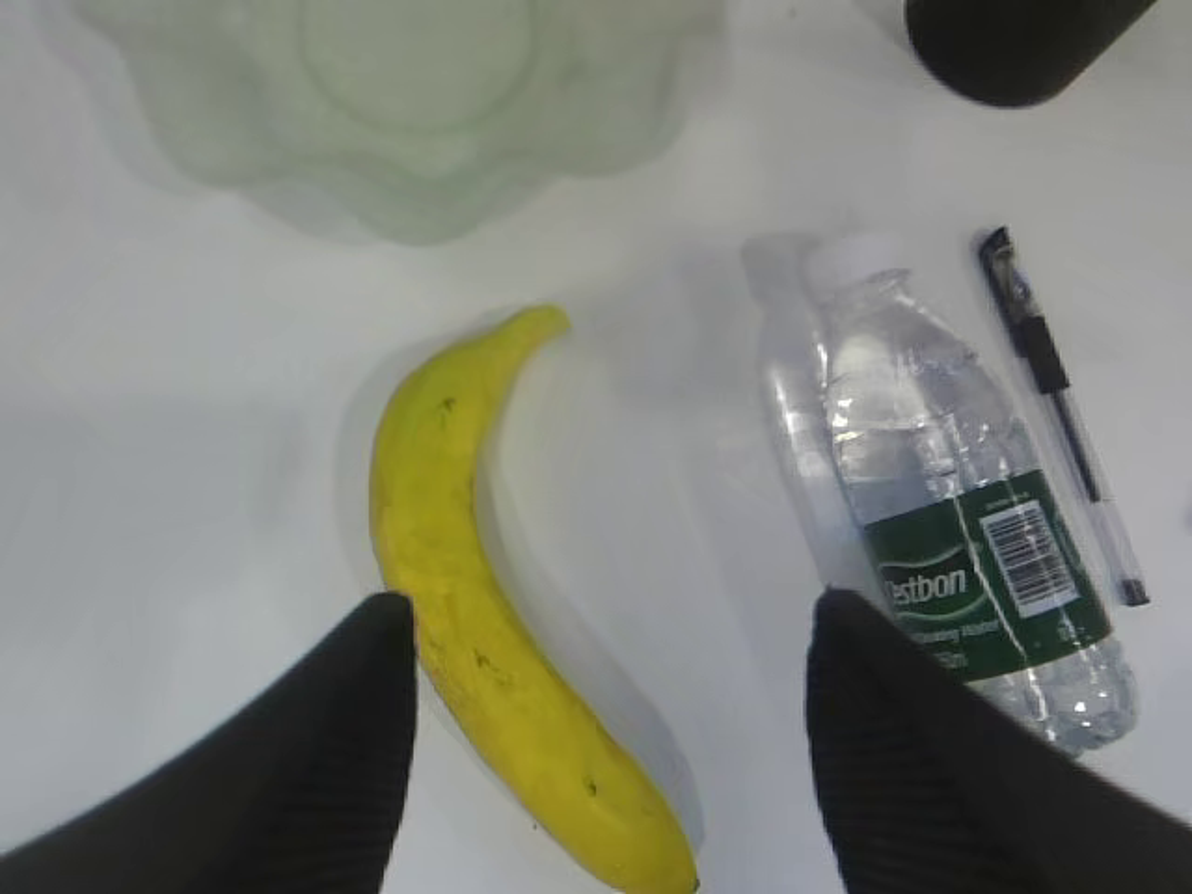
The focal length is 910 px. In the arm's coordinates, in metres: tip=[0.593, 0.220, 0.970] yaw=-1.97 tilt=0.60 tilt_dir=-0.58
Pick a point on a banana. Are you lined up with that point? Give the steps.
Banana: pixel (468, 576)
Where the gripper would land if lowered vertically: (537, 637)
Offset right in the image ≈ -0.022 m
Offset up in the image ≈ 0.018 m
Image right, in the arm's axes = (cos(yaw), sin(yaw)) = (cos(-1.97), sin(-1.97)) = (-0.389, -0.921)
Image up, in the arm's axes = (-sin(yaw), cos(yaw)) = (0.921, -0.389)
Move = offset right × image right + offset up × image up = -0.022 × (-0.389, -0.921) + 0.018 × (0.921, -0.389) = (0.025, 0.013) m
Goal = tip + move = (0.593, 0.220) + (0.025, 0.013) = (0.618, 0.233) m
Length of the move = √(0.025² + 0.013²) = 0.028 m
Lined up (within 0.02 m)? 0.028 ≥ 0.02, so no
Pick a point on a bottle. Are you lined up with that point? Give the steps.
Bottle: pixel (952, 541)
Where the gripper would land if lowered vertically: (537, 637)
Offset right in the image ≈ 0.123 m
Offset up in the image ≈ 0.030 m
Image right, in the arm's axes = (cos(yaw), sin(yaw)) = (cos(-1.97), sin(-1.97)) = (-0.389, -0.921)
Image up, in the arm's axes = (-sin(yaw), cos(yaw)) = (0.921, -0.389)
Move = offset right × image right + offset up × image up = 0.123 × (-0.389, -0.921) + 0.030 × (0.921, -0.389) = (-0.020, -0.125) m
Goal = tip + move = (0.593, 0.220) + (-0.020, -0.125) = (0.573, 0.095) m
Length of the move = √((-0.020)² + (-0.125)²) = 0.127 m
Lined up (within 0.02 m)? 0.127 ≥ 0.02, so no
